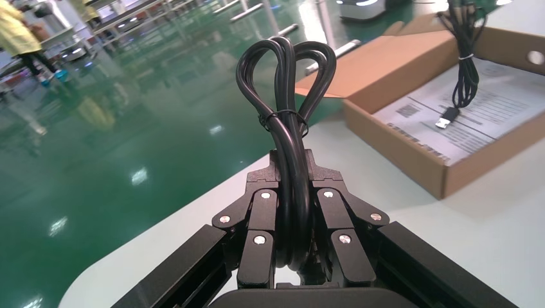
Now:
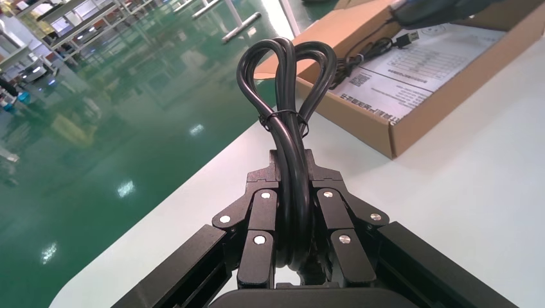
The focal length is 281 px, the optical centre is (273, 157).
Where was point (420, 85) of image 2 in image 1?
[475, 126]
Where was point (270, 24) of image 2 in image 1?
[305, 37]
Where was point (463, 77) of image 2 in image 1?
[529, 126]
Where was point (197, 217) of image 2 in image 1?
hidden
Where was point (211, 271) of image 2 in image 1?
on the gripper
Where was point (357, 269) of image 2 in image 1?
on the gripper
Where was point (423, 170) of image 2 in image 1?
[473, 217]
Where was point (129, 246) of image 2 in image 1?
[149, 242]
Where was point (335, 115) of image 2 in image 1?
[380, 144]
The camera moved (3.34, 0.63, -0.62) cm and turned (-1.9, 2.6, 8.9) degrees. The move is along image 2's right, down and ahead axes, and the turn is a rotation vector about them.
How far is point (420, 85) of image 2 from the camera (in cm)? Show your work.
Same point in image 1: (475, 126)
Lens distortion: small
Corrected for the turn = (475, 126) rotated by (1.9, -2.6, -8.9) degrees = (450, 88)
Disparity in x = 450 - 420 = 30 px
Pixels from centre = 450 - 273 = 177 px
Depth = (focal length · move right - pixels from centre · move ahead) / disparity = (281 · 3.34 - 177 · (-0.62)) / 30 = (938.54 - (-109.74)) / 30 = 1048.28 / 30 = 34.9 cm
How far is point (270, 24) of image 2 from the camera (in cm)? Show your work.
Same point in image 1: (305, 37)
Lens distortion: small
Corrected for the turn = (305, 37) rotated by (1.9, -2.6, -8.9) degrees = (273, 24)
Disparity in x = 273 - 270 = 3 px, too small to triangulate
Estimated depth ≈ 239.2 cm
